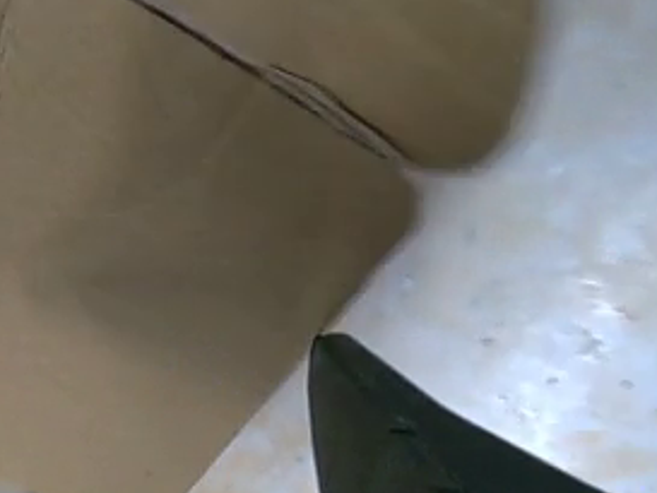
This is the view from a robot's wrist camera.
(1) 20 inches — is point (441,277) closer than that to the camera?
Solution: Yes.
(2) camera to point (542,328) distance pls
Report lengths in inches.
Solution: The depth is 10.3 inches.
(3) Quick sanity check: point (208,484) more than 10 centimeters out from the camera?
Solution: Yes.
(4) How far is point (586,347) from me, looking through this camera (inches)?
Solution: Maybe 10.3 inches.
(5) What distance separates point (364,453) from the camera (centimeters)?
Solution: 11.3 centimeters or so.
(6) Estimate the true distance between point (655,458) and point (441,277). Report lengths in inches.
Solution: I get 2.8 inches.
